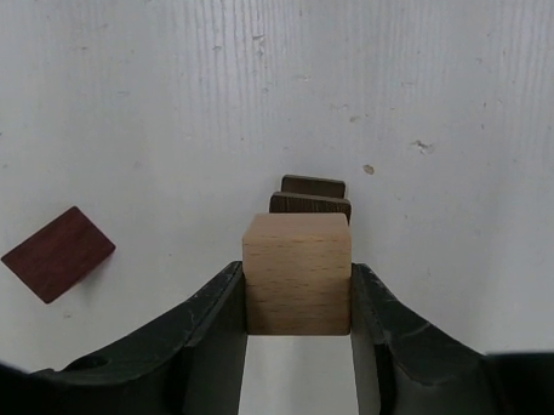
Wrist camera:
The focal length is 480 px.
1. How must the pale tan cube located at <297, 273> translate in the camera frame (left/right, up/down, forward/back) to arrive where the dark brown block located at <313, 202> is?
right: 0.4 cm, up: 2.2 cm and forward: 5.3 cm
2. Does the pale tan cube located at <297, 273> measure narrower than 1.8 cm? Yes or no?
no
